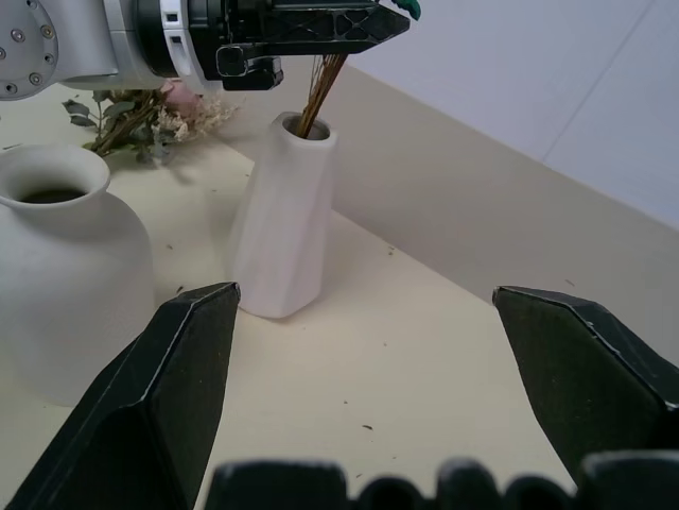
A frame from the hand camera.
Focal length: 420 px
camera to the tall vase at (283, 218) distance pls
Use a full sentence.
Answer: Relative to the camera, the tall vase at (283, 218) sits at a depth of 276mm.
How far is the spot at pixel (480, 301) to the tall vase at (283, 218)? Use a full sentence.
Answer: In the real scene, the spot at pixel (480, 301) and the tall vase at (283, 218) are separated by 245mm, point to point.
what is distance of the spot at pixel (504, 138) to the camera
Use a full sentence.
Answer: Relative to the camera, the spot at pixel (504, 138) sits at a depth of 684mm.
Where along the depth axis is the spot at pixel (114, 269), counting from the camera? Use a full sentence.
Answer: The spot at pixel (114, 269) sits 200mm from the camera.
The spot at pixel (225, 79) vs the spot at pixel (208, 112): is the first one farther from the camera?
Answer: No.
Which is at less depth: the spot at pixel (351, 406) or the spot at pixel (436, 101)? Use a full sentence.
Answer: The nearer to the camera, of the spot at pixel (351, 406) and the spot at pixel (436, 101), is the spot at pixel (351, 406).
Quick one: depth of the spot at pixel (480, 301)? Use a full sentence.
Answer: The estimated depth of the spot at pixel (480, 301) from the camera is 425mm.
